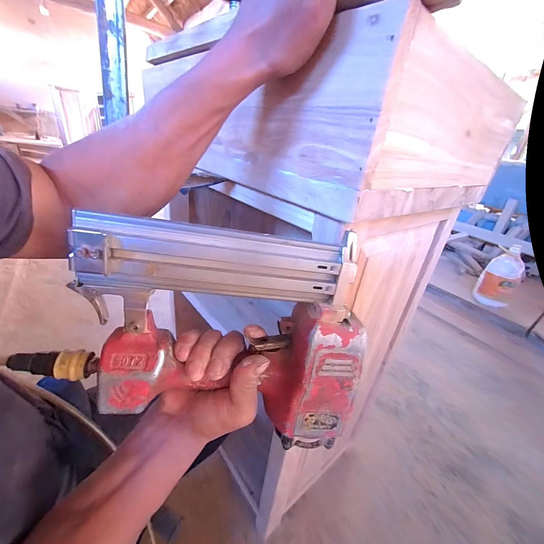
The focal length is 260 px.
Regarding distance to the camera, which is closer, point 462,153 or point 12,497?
point 12,497

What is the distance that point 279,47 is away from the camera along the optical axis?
201 mm

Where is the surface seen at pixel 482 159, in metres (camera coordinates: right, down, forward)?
(0.296, -0.158, 0.370)

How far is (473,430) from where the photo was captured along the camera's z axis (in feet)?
2.859

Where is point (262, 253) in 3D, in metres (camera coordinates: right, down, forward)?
(-0.008, -0.017, 0.229)

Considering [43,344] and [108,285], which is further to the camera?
[43,344]

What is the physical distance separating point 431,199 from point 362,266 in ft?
0.375

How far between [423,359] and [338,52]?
1.306m

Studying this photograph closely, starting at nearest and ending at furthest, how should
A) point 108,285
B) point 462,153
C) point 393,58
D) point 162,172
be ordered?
point 393,58 < point 108,285 < point 162,172 < point 462,153

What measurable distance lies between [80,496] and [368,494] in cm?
72.8

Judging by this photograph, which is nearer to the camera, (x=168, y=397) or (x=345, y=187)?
(x=345, y=187)

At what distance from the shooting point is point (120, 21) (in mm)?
302

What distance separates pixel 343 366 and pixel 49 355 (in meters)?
0.266

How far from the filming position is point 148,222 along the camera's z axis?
0.690ft

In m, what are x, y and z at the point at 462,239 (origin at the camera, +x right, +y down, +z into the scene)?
(1.496, -0.259, 2.069)

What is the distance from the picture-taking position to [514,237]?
199.0 centimetres

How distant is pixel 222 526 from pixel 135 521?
1.975ft

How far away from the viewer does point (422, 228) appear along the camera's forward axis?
0.414m

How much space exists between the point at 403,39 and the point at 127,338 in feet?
1.001

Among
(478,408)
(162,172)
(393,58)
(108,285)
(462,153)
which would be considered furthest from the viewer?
(478,408)

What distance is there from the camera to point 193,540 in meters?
0.664

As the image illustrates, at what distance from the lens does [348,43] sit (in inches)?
7.77

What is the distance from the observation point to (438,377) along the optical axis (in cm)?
109.7
